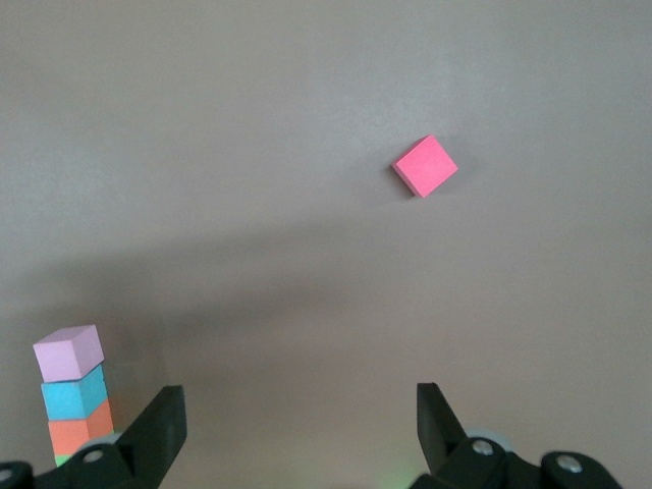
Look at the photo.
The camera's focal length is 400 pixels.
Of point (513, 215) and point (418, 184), point (513, 215) is lower.
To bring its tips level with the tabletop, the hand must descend 43.8 cm.
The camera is 58.7 cm above the tabletop.
